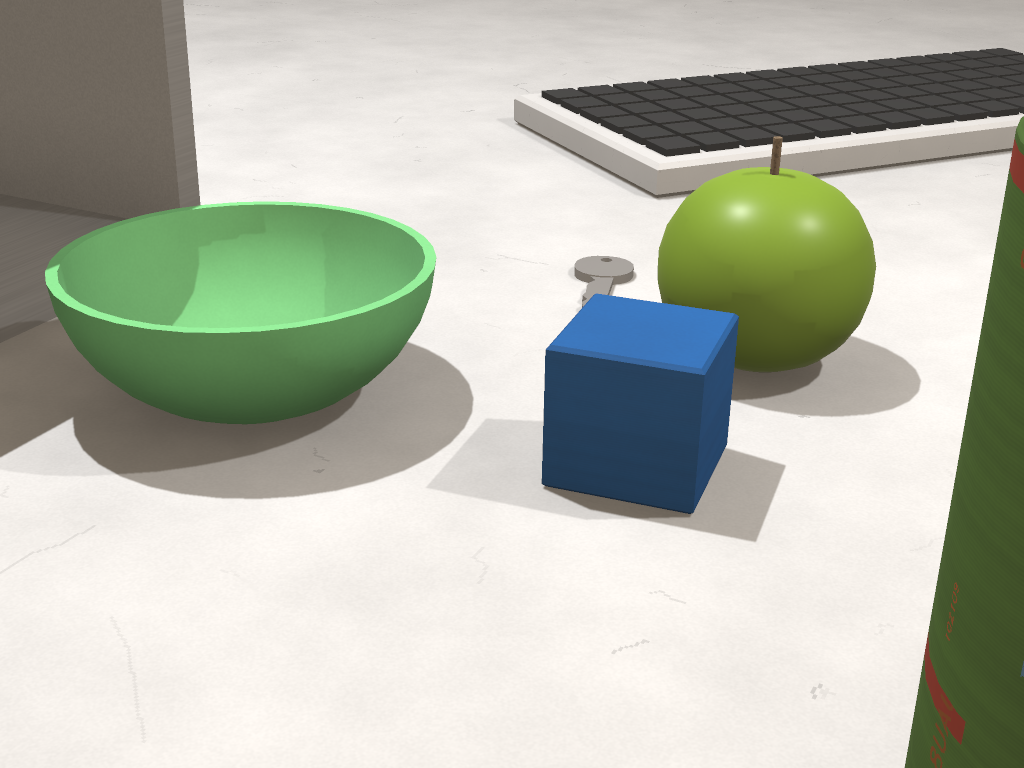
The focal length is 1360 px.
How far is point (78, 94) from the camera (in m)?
0.46
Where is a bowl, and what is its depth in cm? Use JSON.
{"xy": [243, 288], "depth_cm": 40.2}
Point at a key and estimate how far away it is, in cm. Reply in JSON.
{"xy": [602, 274], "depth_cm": 45.1}
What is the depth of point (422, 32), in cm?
84.9
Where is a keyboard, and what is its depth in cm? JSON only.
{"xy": [791, 104], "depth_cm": 61.9}
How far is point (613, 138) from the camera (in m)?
0.57
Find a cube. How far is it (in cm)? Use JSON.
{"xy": [638, 401], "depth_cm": 30.8}
